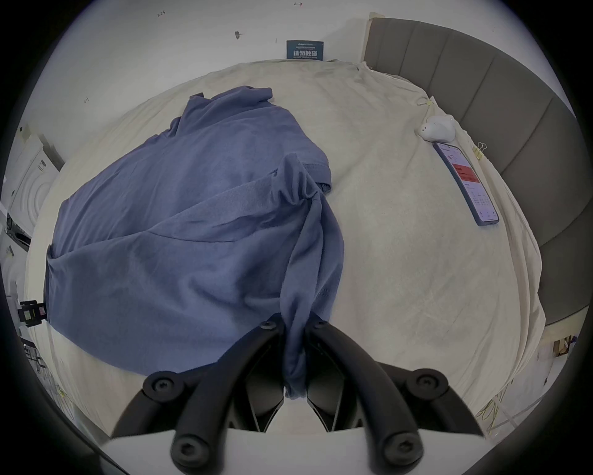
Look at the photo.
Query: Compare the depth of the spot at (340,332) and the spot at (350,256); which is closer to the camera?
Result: the spot at (340,332)
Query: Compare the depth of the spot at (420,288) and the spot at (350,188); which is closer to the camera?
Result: the spot at (420,288)
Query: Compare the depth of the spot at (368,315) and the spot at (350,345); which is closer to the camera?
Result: the spot at (350,345)
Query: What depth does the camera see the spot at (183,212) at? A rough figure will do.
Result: approx. 13cm
